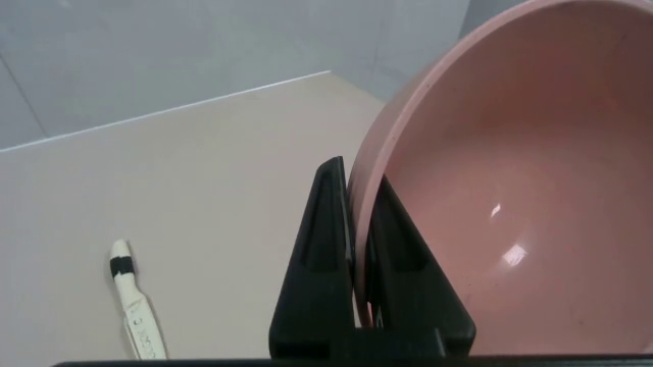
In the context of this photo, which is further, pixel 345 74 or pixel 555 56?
pixel 345 74

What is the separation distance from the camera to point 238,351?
31.5 cm

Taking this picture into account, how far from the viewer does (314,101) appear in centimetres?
72.5

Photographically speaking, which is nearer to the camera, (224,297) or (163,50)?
(224,297)

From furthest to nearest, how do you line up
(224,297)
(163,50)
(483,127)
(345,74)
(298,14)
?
(345,74)
(298,14)
(163,50)
(224,297)
(483,127)

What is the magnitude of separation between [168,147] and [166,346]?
1.073ft

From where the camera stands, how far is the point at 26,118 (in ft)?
1.692

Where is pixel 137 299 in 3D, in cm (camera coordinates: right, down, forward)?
(-19.1, 11.4, 33.0)

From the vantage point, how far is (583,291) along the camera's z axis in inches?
5.77

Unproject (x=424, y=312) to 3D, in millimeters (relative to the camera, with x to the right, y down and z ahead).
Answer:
(19, 25, 65)

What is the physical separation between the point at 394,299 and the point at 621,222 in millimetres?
137

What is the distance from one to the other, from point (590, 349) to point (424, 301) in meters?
0.125

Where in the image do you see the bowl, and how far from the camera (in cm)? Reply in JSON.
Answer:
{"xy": [510, 204], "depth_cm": 15.5}

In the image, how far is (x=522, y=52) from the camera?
11.2cm

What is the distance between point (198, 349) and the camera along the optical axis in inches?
12.26

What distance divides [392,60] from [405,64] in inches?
3.16

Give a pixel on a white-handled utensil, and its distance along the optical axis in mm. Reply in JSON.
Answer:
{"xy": [138, 312], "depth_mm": 321}

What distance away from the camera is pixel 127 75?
0.574 m

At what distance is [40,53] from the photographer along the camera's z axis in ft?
1.570
